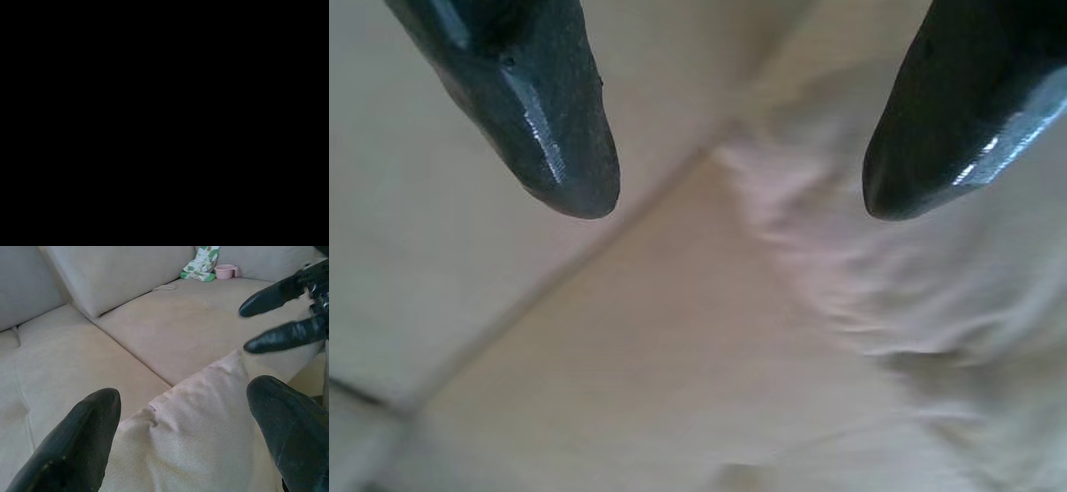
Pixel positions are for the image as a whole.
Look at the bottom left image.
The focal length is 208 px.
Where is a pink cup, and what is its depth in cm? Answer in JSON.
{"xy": [226, 270], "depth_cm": 82.4}
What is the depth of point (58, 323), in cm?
84.5
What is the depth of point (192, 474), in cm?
20.9
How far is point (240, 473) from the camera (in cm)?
23.6
